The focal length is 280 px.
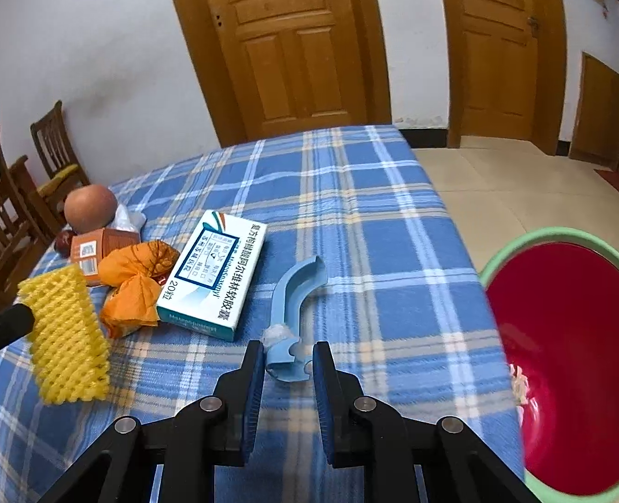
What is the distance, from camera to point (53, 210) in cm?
111.0

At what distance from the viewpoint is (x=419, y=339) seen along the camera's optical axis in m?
0.141

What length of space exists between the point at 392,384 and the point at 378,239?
10.5cm

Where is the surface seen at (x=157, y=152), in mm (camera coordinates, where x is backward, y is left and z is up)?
(-1501, 917, 632)

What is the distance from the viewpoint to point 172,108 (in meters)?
1.321

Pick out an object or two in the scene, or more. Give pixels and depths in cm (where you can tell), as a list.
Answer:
- net [64, 334]
- teal medicine box [214, 270]: 16.7 cm

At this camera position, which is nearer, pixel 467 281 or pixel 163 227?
pixel 467 281

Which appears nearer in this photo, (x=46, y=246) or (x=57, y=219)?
(x=46, y=246)

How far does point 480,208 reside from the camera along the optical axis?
106.8 centimetres

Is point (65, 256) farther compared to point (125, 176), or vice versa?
point (125, 176)

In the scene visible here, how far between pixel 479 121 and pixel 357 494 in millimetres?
2092

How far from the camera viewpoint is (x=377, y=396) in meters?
0.123

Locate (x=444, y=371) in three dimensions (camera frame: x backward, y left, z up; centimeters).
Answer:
(-12.5, -7.0, -6.0)

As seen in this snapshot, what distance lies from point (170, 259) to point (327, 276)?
0.354 feet

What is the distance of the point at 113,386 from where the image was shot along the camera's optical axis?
0.465 ft

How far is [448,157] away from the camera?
1.412 m

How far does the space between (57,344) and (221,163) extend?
300mm

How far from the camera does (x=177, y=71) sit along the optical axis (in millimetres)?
1170
